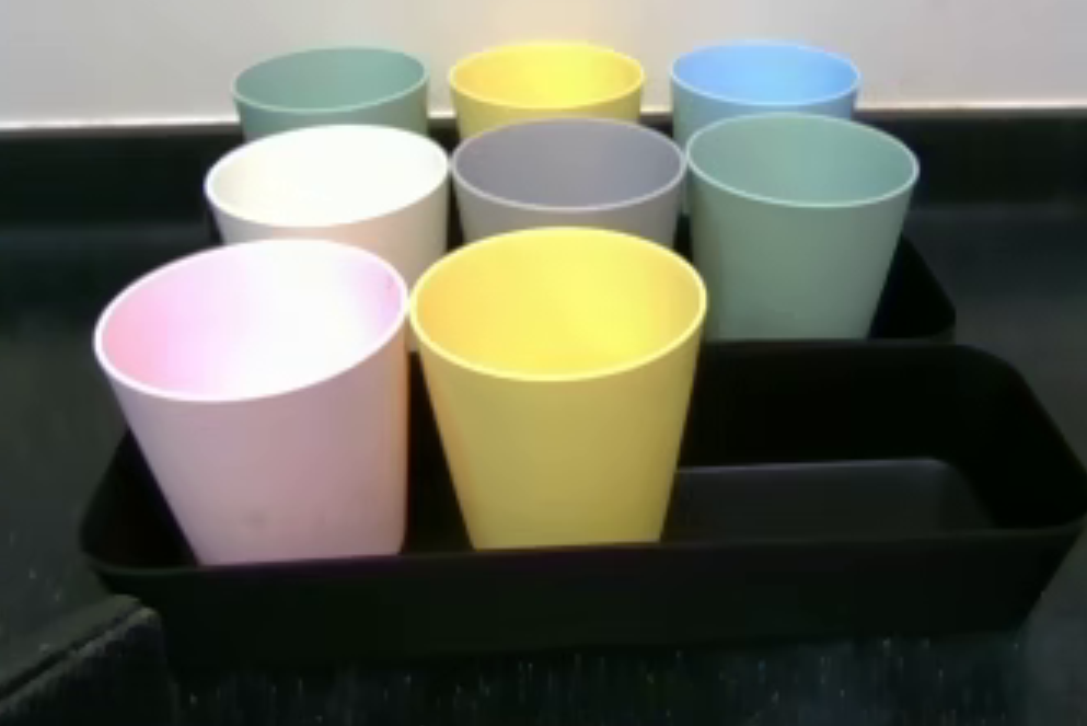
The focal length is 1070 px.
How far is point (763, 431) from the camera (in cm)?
34.2
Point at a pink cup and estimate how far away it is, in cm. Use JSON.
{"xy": [251, 343], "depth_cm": 29.6}
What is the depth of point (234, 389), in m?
0.295
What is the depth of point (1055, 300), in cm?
44.9
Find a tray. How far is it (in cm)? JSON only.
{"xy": [885, 487], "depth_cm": 34.3}
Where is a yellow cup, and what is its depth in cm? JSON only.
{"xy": [556, 310], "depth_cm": 31.1}
